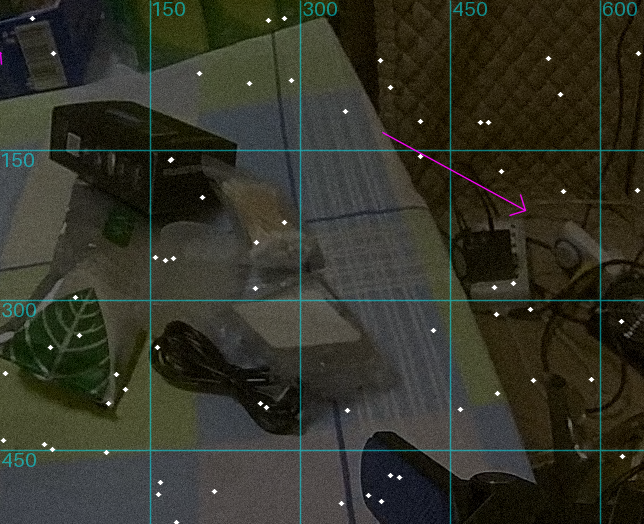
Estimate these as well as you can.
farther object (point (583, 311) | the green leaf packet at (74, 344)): Point (583, 311)
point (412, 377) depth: 0.384 m
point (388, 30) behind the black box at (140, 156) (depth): 0.356 m
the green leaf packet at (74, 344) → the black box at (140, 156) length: 0.141 m
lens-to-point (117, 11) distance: 0.646 m
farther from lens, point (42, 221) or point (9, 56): Point (9, 56)
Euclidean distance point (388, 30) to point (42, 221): 0.491 m
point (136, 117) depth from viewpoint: 0.507 m
